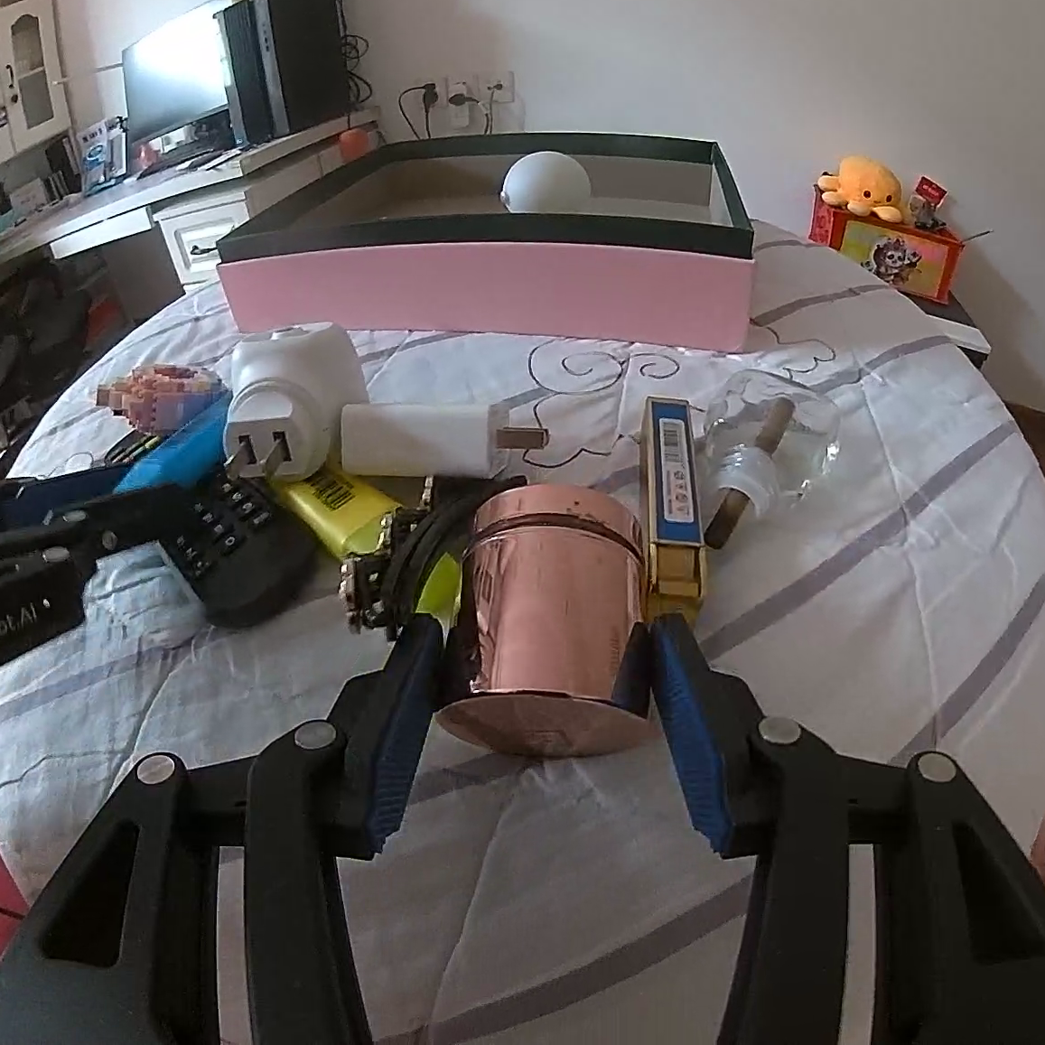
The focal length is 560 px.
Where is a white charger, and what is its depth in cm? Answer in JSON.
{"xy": [293, 377], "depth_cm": 16.1}
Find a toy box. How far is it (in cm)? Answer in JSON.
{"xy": [911, 260], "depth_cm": 91.4}
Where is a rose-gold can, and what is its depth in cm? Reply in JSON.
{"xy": [550, 639], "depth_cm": 10.1}
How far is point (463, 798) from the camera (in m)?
0.112
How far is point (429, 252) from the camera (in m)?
0.233
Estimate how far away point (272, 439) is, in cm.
15.4
